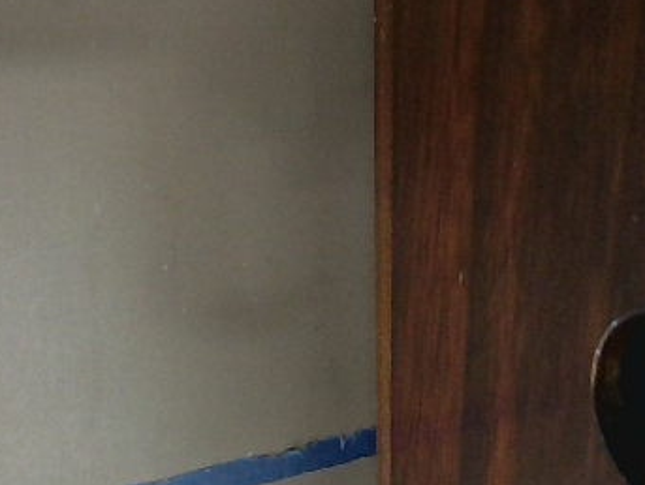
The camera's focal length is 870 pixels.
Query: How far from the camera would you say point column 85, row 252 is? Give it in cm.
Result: Point column 85, row 252 sits about 22.7 cm away.
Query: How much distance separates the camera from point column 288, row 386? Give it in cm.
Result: 26.4 cm from the camera.
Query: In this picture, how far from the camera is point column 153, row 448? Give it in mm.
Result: 248 mm from the camera.
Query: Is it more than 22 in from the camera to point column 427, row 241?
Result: no
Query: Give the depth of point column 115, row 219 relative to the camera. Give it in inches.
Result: Point column 115, row 219 sits about 9.0 in away.
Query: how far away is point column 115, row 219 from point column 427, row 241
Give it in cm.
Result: I'd say 8.3 cm.
